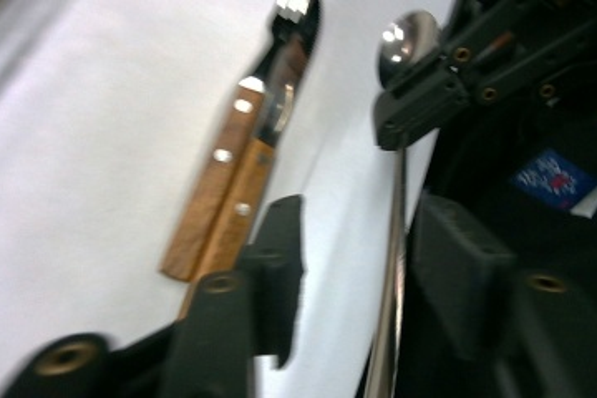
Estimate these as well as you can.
Question: If you guide a person facing the camera toward the wooden handle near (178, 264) by clock directions, with 12 straight ahead, is it closer to 3 o'clock or 9 o'clock?
Answer: 3 o'clock

Question: If a grasp were aimed at the exact centre of this view, on which side of the wooden handle would the gripper close, right or left?
Answer: Right

